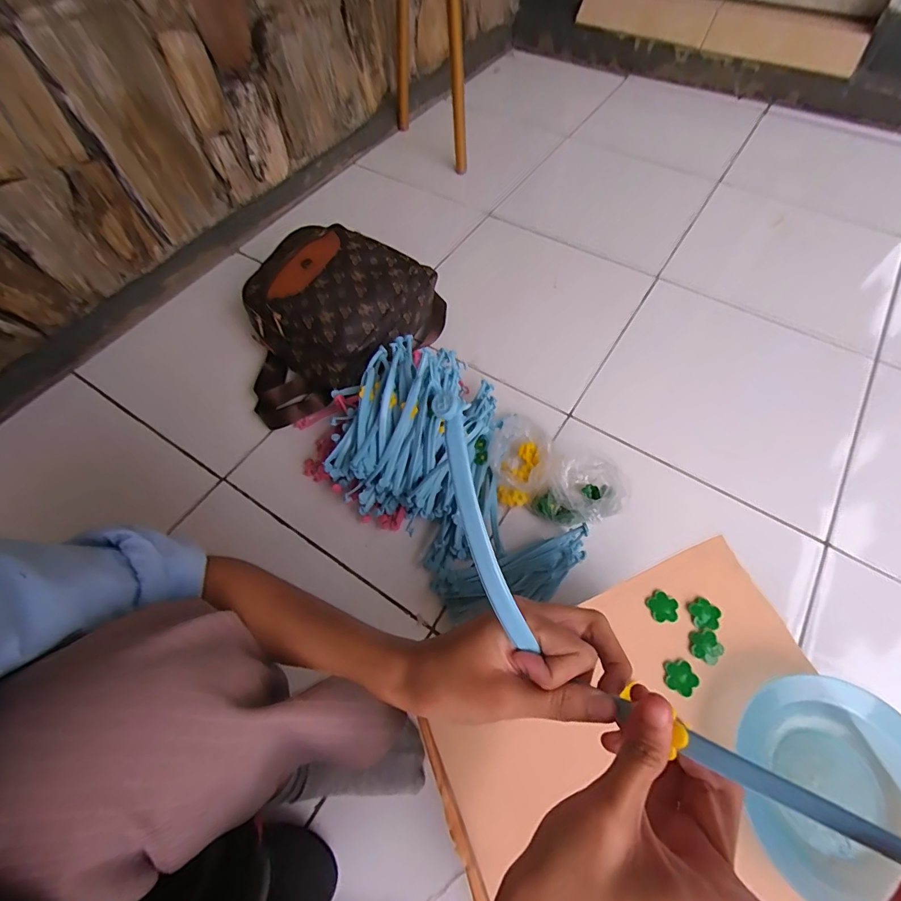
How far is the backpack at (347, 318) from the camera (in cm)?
74.9
